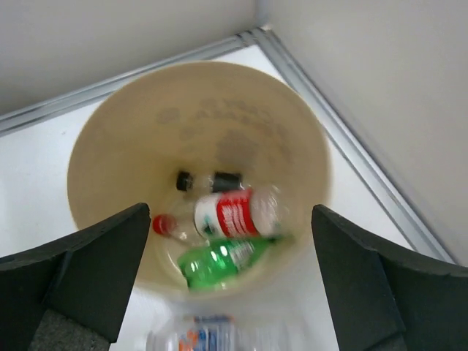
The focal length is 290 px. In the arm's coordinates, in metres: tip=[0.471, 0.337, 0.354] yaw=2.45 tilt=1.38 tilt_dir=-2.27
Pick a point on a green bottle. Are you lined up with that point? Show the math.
Green bottle: at (205, 266)
Spot straight below the gripper: (234, 283)
Error right in the image ≈ -0.038 m
Error up in the image ≈ 0.023 m
Image right, in the arm's axes = (cos(yaw), sin(yaw)) = (cos(2.45), sin(2.45)) = (-0.770, 0.638)
Image up, in the arm's axes = (-sin(yaw), cos(yaw)) = (-0.638, -0.770)
Move = error right × image right + error up × image up = -0.038 × (-0.770, 0.638) + 0.023 × (-0.638, -0.770) = (0.015, -0.042) m
New position = tip + move = (0.471, 0.337) + (0.015, -0.042) = (0.486, 0.295) m
Distance to move = √(0.015² + (-0.042)²) = 0.045 m
Lined up (within 0.02 m)? 0.045 ≥ 0.02, so no
